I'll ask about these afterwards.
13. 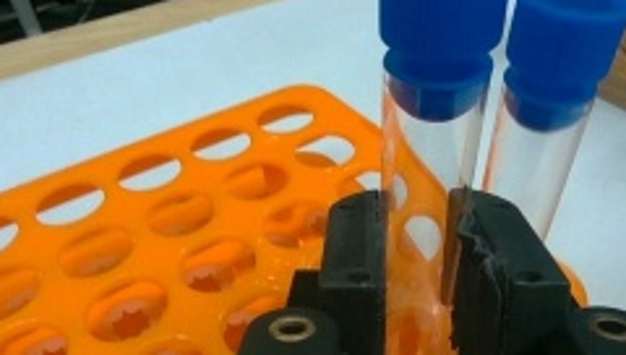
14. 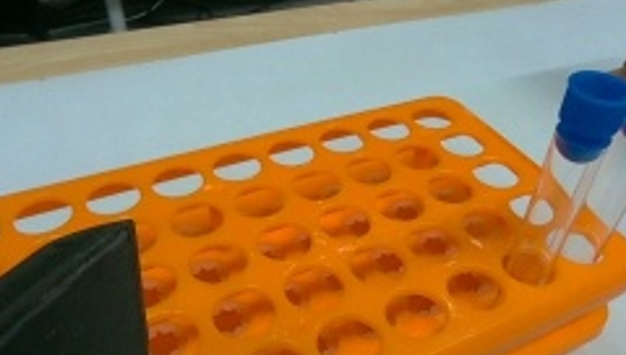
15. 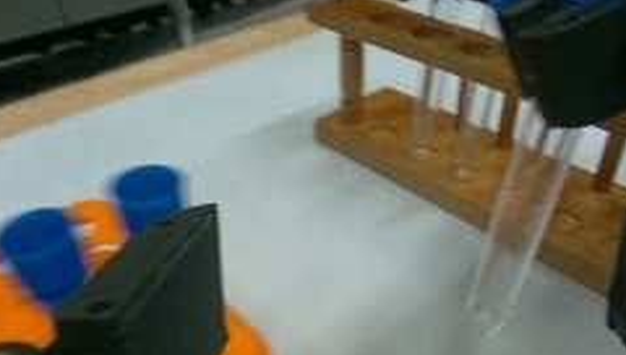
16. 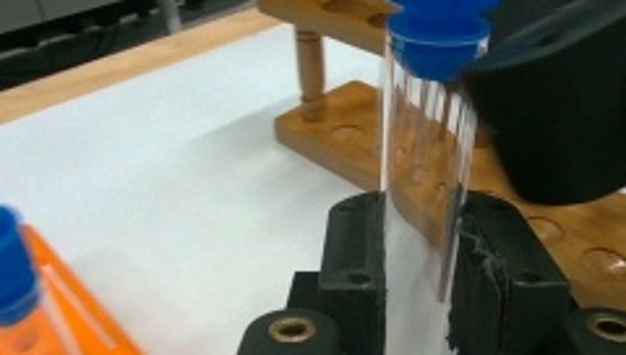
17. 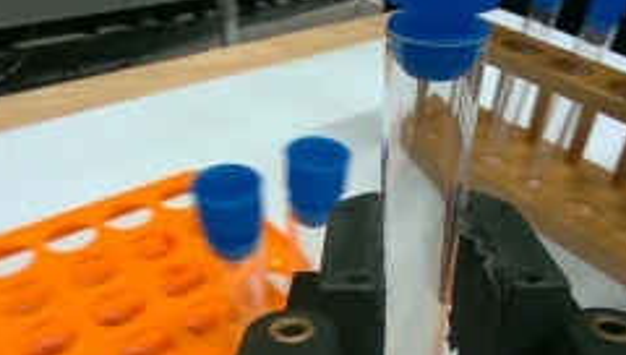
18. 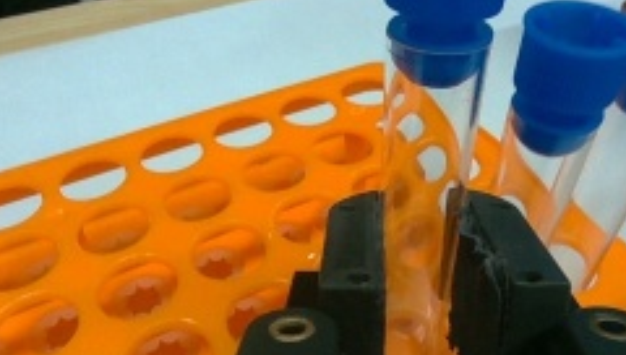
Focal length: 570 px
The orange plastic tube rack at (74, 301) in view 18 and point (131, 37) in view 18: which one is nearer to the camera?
orange plastic tube rack at (74, 301) in view 18

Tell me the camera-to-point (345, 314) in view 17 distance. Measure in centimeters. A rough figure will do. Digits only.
8

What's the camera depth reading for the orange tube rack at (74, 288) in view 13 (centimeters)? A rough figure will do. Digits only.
13

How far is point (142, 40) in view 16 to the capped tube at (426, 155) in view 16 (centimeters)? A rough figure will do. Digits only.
215

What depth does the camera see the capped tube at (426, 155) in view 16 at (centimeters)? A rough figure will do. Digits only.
7

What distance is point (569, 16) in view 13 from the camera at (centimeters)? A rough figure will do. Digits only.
7

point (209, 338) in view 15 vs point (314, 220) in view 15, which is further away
point (314, 220) in view 15

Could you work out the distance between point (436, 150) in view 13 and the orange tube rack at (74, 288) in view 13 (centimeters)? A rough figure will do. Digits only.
10

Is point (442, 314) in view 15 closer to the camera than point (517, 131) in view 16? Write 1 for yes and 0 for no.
0

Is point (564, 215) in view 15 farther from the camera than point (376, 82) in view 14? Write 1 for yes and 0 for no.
0

